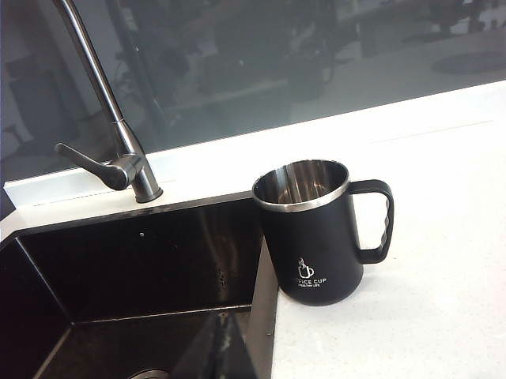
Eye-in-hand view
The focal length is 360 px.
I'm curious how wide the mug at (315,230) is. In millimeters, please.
Best guess: 108 mm.
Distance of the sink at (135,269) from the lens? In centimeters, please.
60.3 cm.
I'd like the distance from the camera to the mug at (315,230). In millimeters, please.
Approximately 279 mm.
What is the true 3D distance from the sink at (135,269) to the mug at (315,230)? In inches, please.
Around 16.6 in, point to point.
